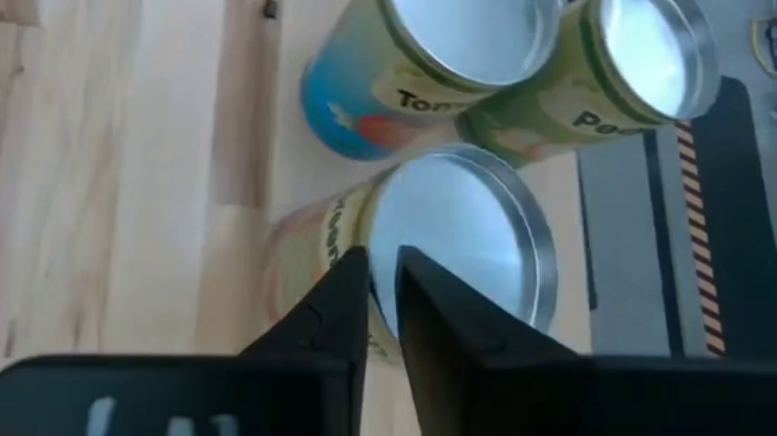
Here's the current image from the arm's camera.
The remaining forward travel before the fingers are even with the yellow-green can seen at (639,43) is 94 millimetres.
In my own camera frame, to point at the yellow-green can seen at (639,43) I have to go up.
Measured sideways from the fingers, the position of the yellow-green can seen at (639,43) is 111 millimetres to the right.
